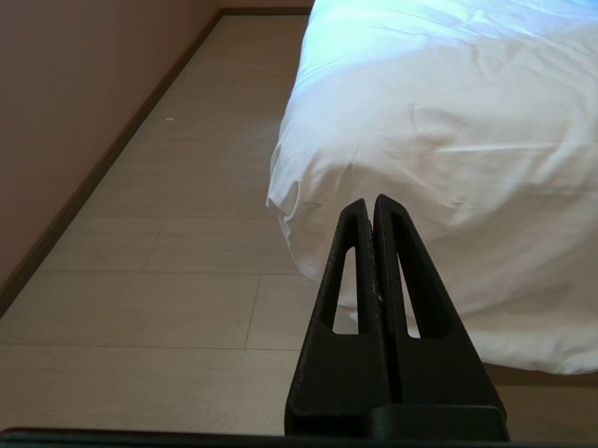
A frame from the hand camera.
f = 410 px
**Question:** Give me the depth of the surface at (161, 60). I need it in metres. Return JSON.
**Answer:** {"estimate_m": 1.721}

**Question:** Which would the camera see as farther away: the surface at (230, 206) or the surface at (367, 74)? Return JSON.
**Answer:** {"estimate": "surface at (230, 206)"}

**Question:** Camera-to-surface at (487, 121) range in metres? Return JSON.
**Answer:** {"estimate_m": 0.367}

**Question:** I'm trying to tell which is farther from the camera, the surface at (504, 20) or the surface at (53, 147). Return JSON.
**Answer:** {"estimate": "surface at (53, 147)"}

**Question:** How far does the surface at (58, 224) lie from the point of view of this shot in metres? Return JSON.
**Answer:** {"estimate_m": 1.135}

